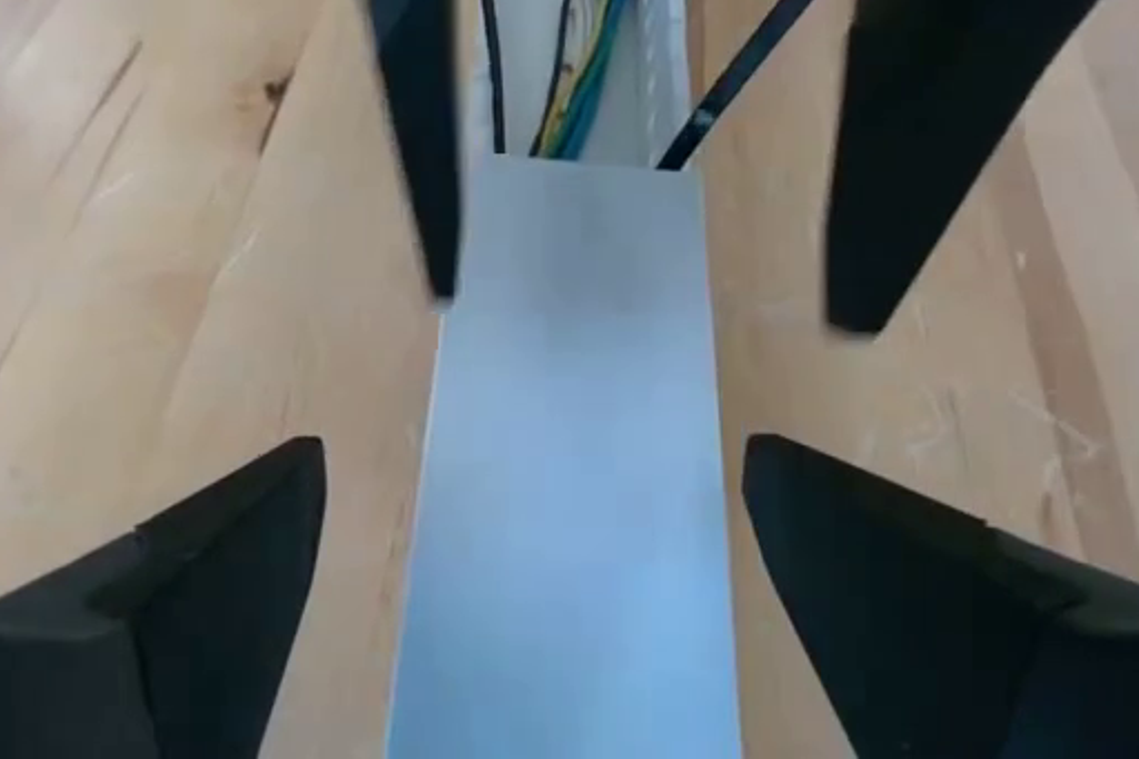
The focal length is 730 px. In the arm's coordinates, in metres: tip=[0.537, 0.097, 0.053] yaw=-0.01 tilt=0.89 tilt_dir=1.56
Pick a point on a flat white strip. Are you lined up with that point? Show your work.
Flat white strip: pixel (568, 406)
Where the gripper would land if it went straight down: (542, 491)
Gap right in the image ≈ 0.005 m
Gap up in the image ≈ 0.015 m
Image right, in the arm's axes = (cos(yaw), sin(yaw)) = (cos(-0.01), sin(-0.01)) = (1.000, -0.010)
Image up, in the arm's axes = (-sin(yaw), cos(yaw)) = (0.010, 1.000)
Move = gap right · image right + gap up · image up = 0.005 · (1.000, -0.010) + 0.015 · (0.010, 1.000) = (0.005, 0.015) m
New position = tip + move = (0.537, 0.097) + (0.005, 0.015) = (0.542, 0.112) m
Length of the move = √(0.005² + 0.015²) = 0.016 m
Lined up (within 0.02 m)? 0.016 < 0.02, so yes
